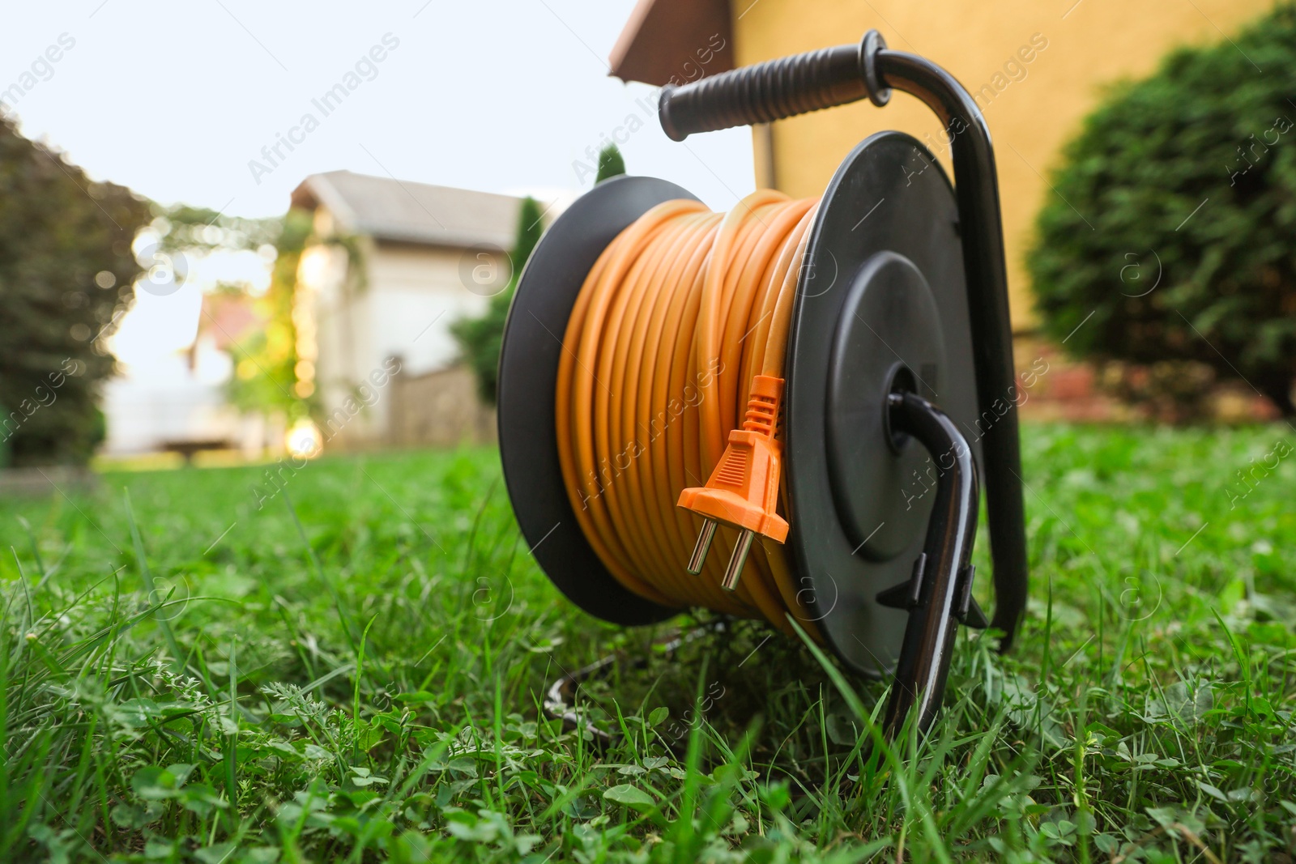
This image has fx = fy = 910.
Q: When you look at this photo, can you tell me which of the two, the ribbed handle grip at <771, 90> or the orange plug at <743, 483>, is positioned farther away from the camera that took it?
A: The ribbed handle grip.
Q: please estimate depth for the black metal frame at <907, 410>
A: 44.8 cm.
Q: I'd like the distance from the camera to the orange extension cord at <684, 401>.
A: 45.1 cm.
Q: When you look at this photo, can you tell me which of the two, the spot at <858, 433> or the spot at <682, 105>, is positioned farther away from the camera that took it?
A: The spot at <682, 105>.
